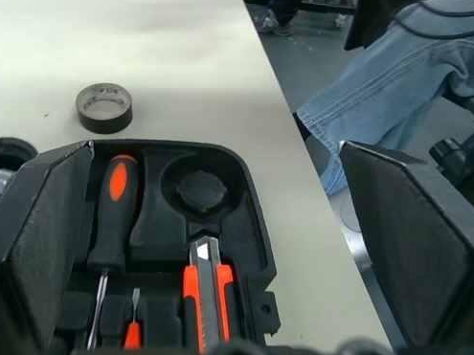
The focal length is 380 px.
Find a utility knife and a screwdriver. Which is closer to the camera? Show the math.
Utility knife: pixel (205, 282), depth ≈ 21.1 cm
Screwdriver: pixel (111, 214), depth ≈ 23.9 cm
Comparison: 21.1 < 23.9
Closer to the camera: utility knife
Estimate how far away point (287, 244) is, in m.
0.259
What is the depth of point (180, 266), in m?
0.229
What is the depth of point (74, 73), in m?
0.392
